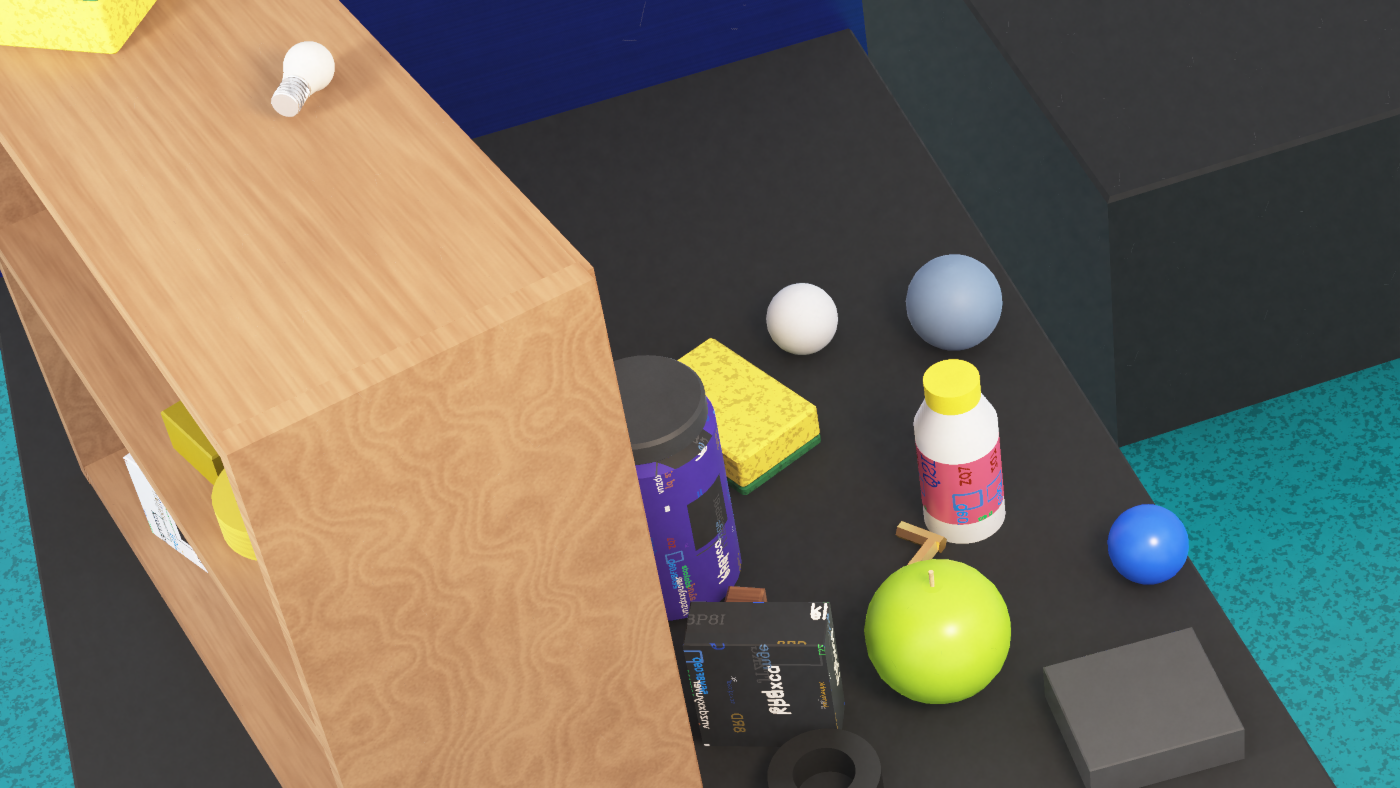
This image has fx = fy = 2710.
Query: Tell me the distance from the viewpoint to the bulb near [302, 76]. No need to be exact.
Result: 4 ft or so.
Query: Which one is closer up, the point at [1017, 271] or the sponge near [753, 416]?
Result: The sponge near [753, 416] is closer.
Query: depth from camera for the ball near [802, 319]
No need to be exact.
Result: Approximately 5 ft.
Query: Please verify whether the lens is less than 6 ft from the point at [363, 138]. (yes/no)
Result: yes
Query: distance from camera to the point at [934, 551]? No need to be exact.
Result: Roughly 5 ft from the viewpoint.
Query: camera to the point at [1283, 683] distance pls
No need to be exact.
Result: The camera is 8 ft from the point at [1283, 683].
